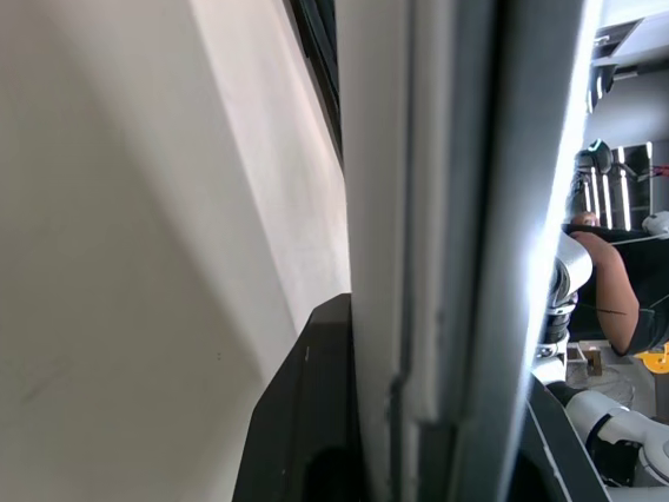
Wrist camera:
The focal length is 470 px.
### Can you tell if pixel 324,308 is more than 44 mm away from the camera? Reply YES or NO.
YES.

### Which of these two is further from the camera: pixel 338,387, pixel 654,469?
Pixel 654,469.

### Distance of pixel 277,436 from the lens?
61 mm.

